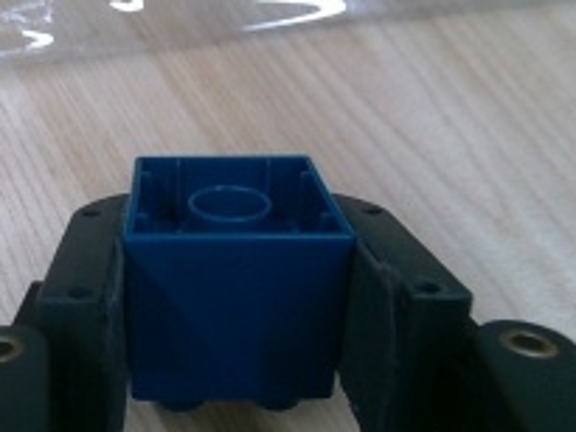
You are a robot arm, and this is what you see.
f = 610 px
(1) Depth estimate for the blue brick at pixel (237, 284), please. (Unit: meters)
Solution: 0.075
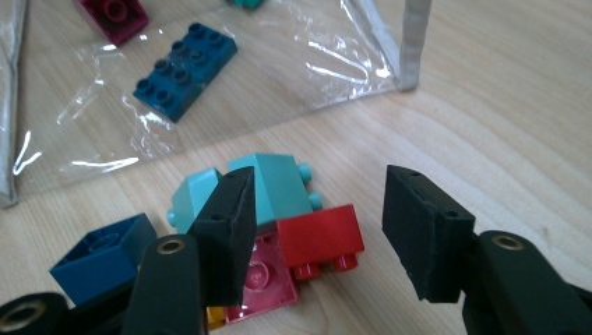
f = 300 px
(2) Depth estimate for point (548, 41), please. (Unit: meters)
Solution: 0.172
